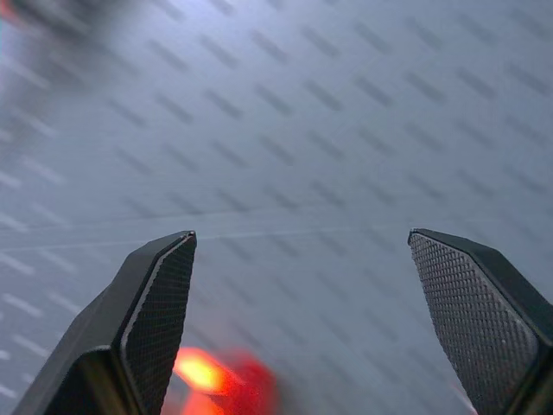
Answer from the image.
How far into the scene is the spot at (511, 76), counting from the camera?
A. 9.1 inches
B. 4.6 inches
A
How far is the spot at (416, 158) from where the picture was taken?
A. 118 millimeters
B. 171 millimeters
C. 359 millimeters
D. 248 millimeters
D
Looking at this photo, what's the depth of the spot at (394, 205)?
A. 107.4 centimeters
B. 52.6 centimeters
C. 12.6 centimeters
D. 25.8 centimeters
D
